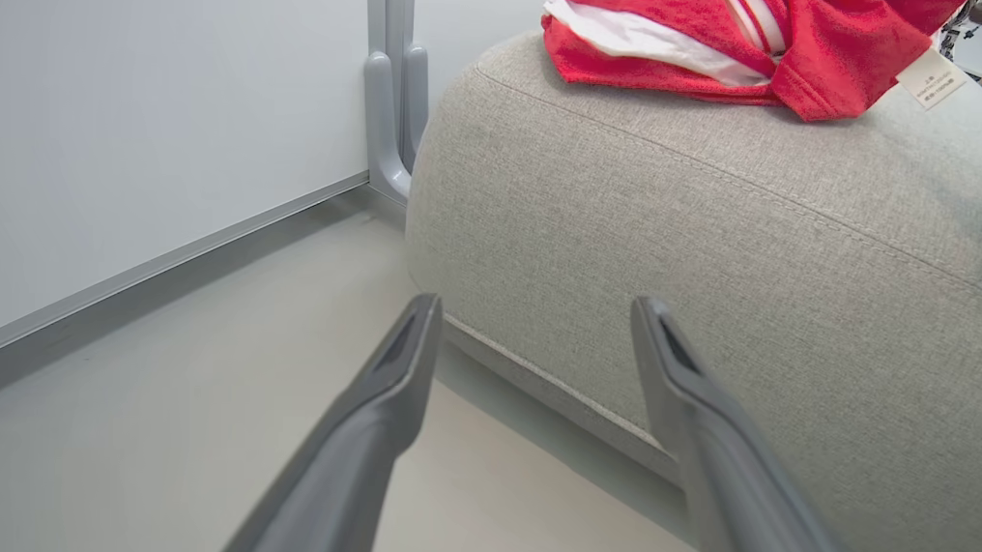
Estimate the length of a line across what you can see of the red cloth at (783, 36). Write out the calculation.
Physical span ~ 24.3 cm
Opposite edges: (545, 36), (930, 36)
Span in the image = 930 - 545 = 385 px
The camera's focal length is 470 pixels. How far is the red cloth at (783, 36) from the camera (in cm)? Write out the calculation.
Distance from the camera = focal length * physical span / span in the image = 470 * 24.3 / 385 = 29.7 cm
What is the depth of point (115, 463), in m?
0.391
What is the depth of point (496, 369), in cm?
46.1
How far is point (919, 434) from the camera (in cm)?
27.1
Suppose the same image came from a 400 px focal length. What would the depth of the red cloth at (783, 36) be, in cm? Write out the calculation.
Distance from the camera = focal length * physical span / span in the image = 400 * 24.3 / 385 = 25.2 cm
